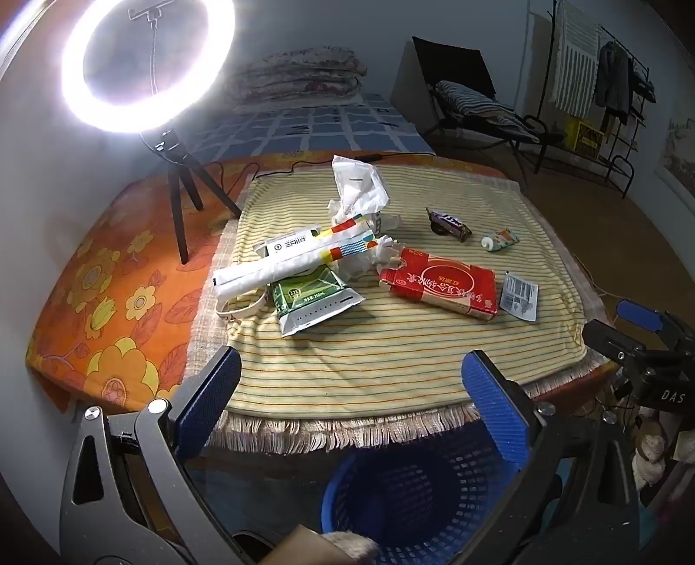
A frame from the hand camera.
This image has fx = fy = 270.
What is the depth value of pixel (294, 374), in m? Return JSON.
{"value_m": 0.260}
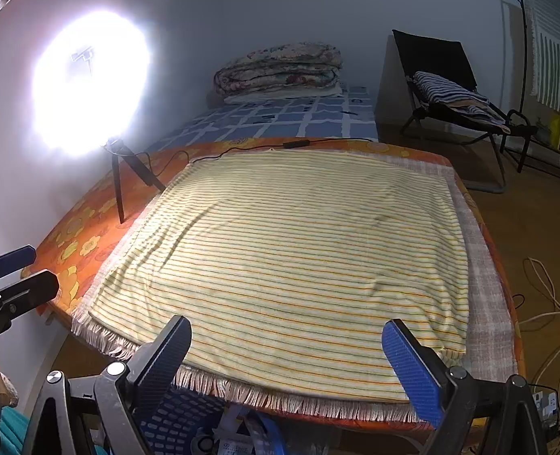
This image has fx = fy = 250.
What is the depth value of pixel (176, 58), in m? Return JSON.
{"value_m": 1.117}
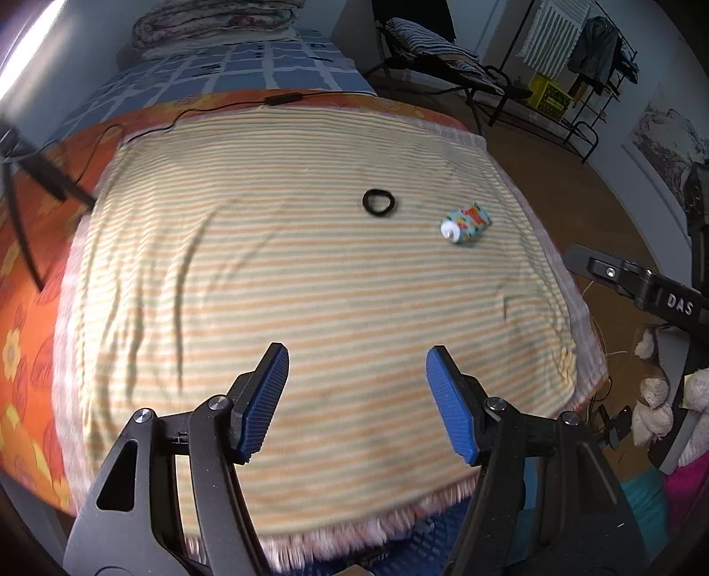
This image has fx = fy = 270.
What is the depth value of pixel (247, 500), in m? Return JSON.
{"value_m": 0.130}
